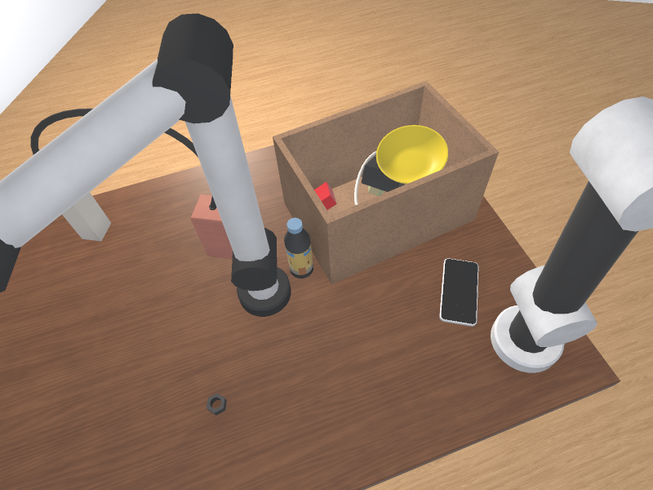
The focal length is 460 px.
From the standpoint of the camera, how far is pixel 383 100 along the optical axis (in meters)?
1.025

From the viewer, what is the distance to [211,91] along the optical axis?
0.527 meters

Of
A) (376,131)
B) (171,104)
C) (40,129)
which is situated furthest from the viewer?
(376,131)

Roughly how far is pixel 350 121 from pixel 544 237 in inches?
52.21

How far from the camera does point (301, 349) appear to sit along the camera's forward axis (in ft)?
3.067

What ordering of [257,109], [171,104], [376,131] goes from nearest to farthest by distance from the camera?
1. [171,104]
2. [376,131]
3. [257,109]

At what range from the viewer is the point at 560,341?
0.794 metres

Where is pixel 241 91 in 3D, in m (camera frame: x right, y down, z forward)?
(-0.485, -0.875, 2.642)

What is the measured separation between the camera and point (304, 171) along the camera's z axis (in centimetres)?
107.6

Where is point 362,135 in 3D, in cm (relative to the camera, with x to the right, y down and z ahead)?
(8.4, -25.3, 107.8)

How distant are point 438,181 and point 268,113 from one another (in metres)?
1.808

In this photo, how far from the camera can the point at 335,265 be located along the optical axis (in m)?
0.962

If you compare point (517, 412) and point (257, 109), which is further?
point (257, 109)

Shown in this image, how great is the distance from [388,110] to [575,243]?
56.8 cm

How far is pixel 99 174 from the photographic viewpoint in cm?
52.9

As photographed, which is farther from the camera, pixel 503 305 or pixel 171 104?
pixel 503 305

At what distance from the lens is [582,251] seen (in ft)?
1.990

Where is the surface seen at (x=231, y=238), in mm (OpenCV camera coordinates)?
(-162, -12, 792)

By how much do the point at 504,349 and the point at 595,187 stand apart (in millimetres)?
449

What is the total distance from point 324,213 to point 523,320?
1.325 ft

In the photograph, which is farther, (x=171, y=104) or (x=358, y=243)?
(x=358, y=243)

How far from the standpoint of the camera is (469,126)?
0.965 meters

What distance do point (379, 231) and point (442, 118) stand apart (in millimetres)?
308
